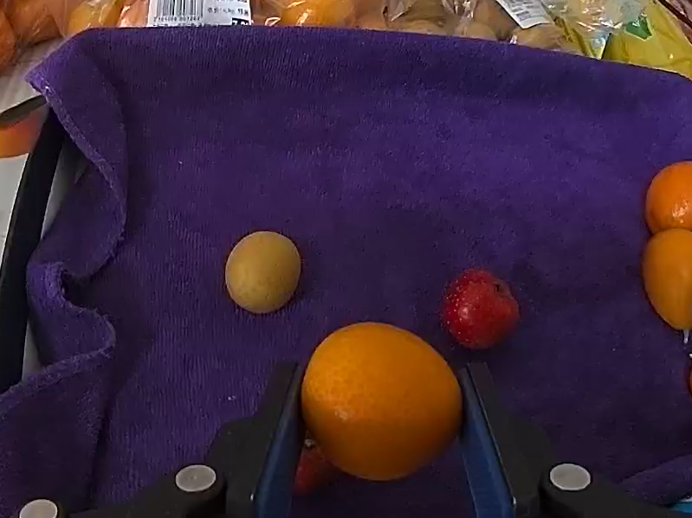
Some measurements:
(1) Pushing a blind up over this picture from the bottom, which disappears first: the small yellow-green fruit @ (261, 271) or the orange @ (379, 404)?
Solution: the orange
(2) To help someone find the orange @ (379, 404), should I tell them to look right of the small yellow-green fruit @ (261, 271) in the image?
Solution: yes
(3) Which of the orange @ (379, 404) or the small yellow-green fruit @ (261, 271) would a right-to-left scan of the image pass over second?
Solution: the small yellow-green fruit
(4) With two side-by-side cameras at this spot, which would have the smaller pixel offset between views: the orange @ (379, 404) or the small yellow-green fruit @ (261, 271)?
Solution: the small yellow-green fruit
